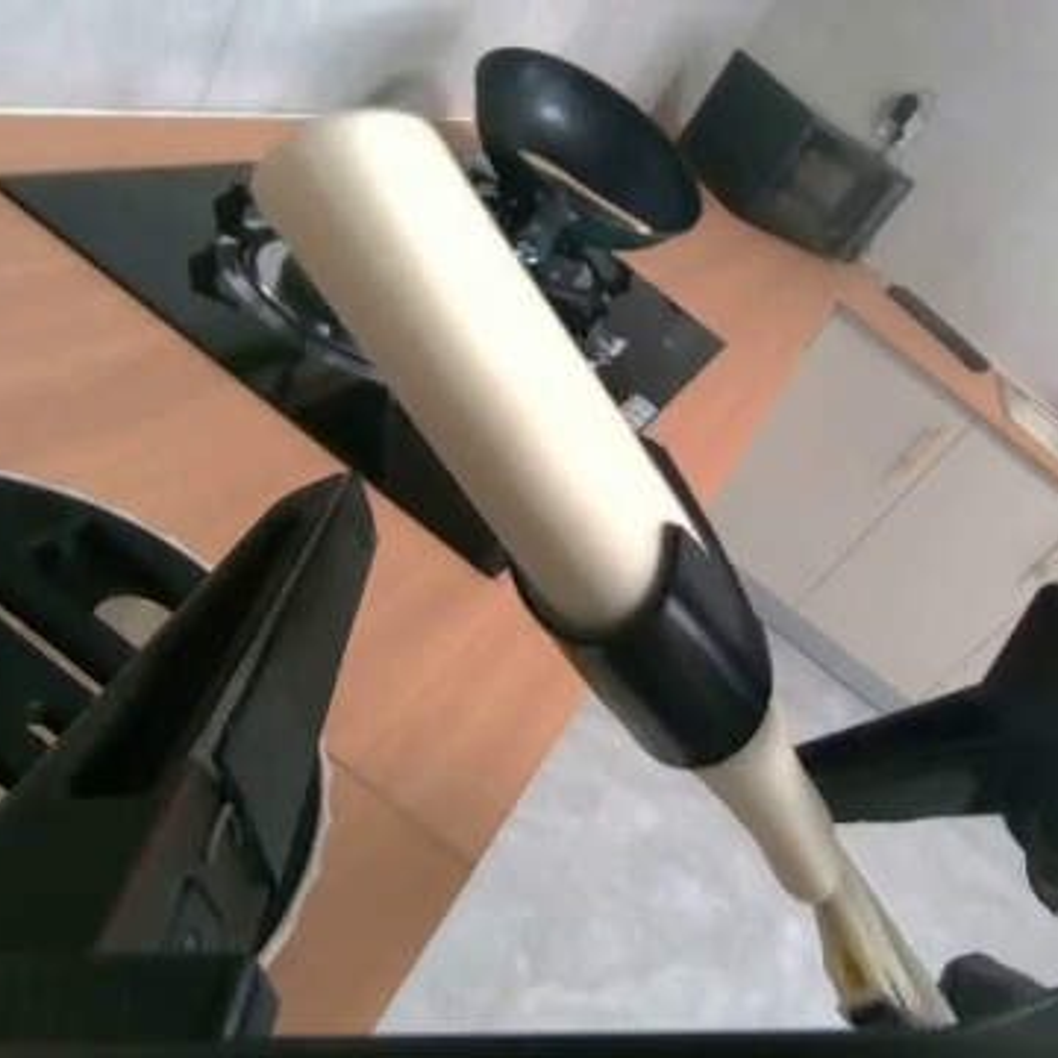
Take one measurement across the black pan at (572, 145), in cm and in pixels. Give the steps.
Real span: about 27.4 cm
Opposite edges: (477, 73), (683, 229)
Span in pixels = sqrt((683 - 477)^2 + (229 - 73)^2) = 258 px
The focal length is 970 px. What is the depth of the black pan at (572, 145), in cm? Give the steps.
Distance = focal length * real span / span in pixels = 970 * 27.4 / 258 = 103.0 cm
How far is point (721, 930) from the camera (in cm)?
173.7
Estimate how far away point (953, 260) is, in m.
2.217
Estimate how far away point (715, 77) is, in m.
2.076
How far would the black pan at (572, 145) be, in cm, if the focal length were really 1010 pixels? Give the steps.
Distance = focal length * real span / span in pixels = 1010 * 27.4 / 258 = 107.3 cm
